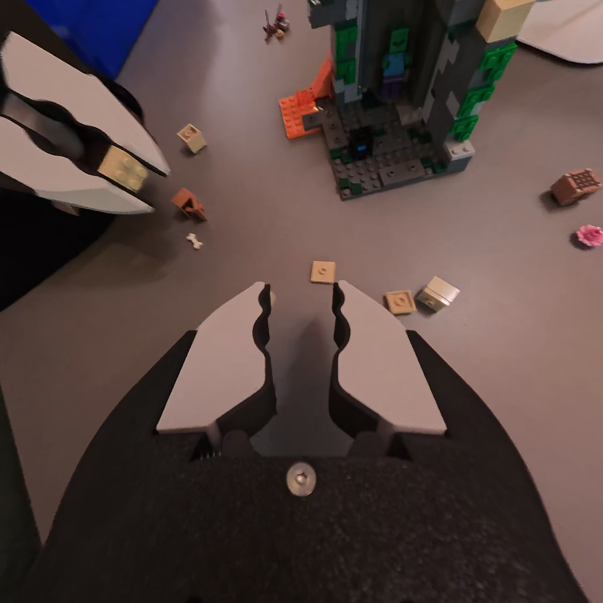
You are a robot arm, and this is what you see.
Question: When you look at this picture and think about how far things are from the camera, which would you say is nearer, the spot at (175,80) or the spot at (441,371)?
Options: the spot at (441,371) | the spot at (175,80)
Answer: the spot at (441,371)

Question: Please determine how far apart the brick model at pixel (401,107) and the spot at (119,93) are.
Options: 4.0 inches | 8.3 inches
Answer: 8.3 inches

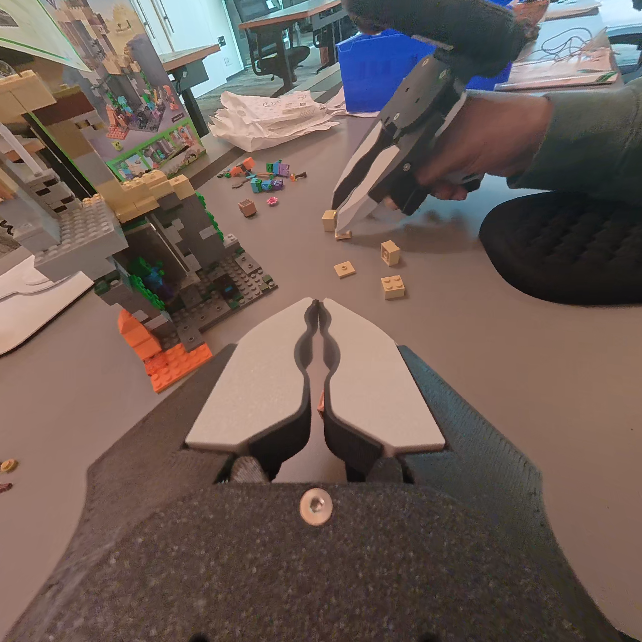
Question: When you look at this picture and think about how far things are from the camera, which would you say is nearer, the blue bin at pixel (375,76) or the brick building at pixel (156,250)?
Options: the brick building | the blue bin
Answer: the brick building

Question: Please determine how far apart the brick building at pixel (156,250) and the blue bin at pixel (375,76) are.
Options: 20.3 inches | 4.9 inches | 7.9 inches | 12.7 inches
Answer: 20.3 inches

